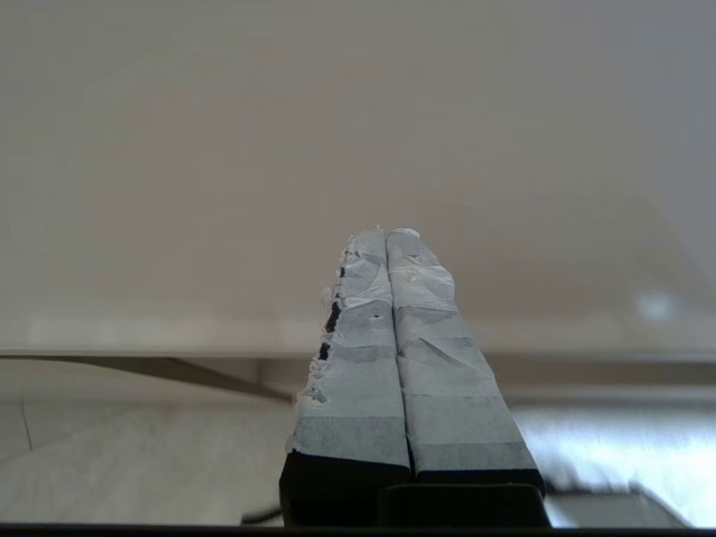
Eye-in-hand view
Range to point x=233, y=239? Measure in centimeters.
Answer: 21
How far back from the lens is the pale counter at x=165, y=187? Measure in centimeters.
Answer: 21
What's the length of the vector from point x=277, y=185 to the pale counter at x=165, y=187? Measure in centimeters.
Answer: 5
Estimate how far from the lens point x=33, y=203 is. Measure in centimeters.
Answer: 21
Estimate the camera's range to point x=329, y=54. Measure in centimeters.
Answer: 23
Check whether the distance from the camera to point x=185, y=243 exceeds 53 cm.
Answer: no
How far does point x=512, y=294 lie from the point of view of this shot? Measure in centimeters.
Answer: 20
